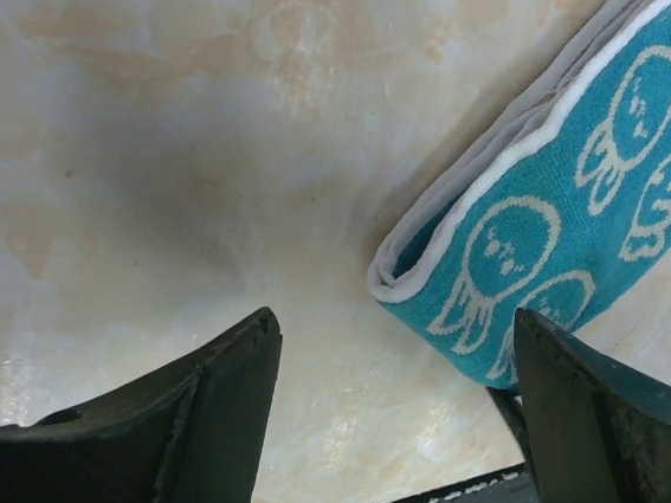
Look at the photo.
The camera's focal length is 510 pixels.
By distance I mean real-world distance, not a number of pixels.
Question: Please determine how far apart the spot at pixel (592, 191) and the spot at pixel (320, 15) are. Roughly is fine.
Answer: roughly 12 centimeters

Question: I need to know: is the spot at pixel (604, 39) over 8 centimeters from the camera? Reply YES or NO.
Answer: YES

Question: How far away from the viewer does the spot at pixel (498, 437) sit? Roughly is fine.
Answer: Roughly 29 centimeters.

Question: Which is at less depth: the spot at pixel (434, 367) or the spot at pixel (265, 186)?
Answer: The spot at pixel (265, 186) is in front.

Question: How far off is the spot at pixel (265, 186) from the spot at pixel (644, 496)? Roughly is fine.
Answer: About 11 centimeters, straight-line.

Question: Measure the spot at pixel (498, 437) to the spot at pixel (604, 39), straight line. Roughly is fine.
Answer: Estimated: 22 centimeters.

